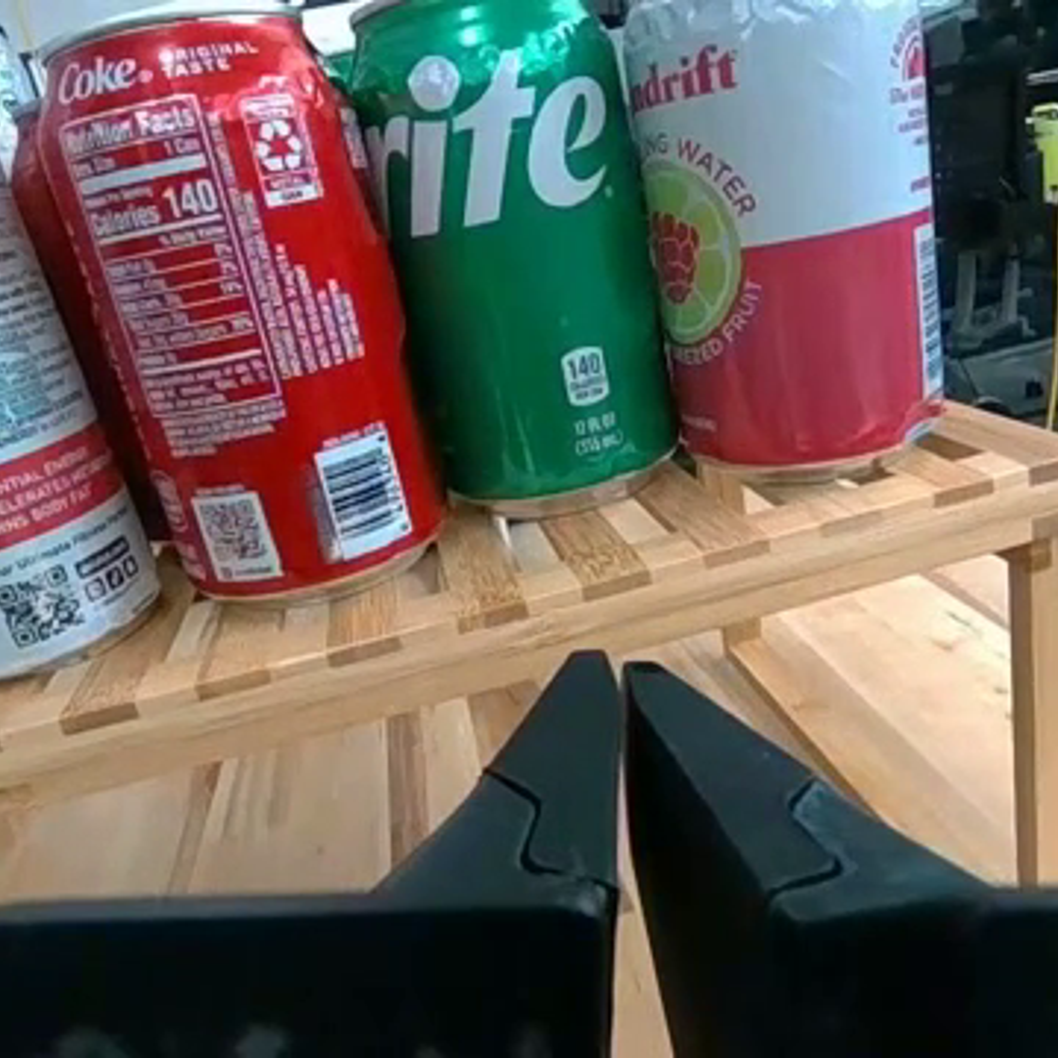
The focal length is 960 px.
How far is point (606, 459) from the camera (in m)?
0.23
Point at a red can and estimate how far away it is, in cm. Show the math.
Location: (221, 295)
Endpoints: (108, 347), (384, 252)
Span in pixels = √((384 - 108)² + (347 - 252)²) = 292 px
True span ≈ 6.1 cm
Depth = focal length × true span / span in pixels = 960 × 6.1 / 292 = 20.1 cm
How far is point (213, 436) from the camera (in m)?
0.20
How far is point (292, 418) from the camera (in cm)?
19.8
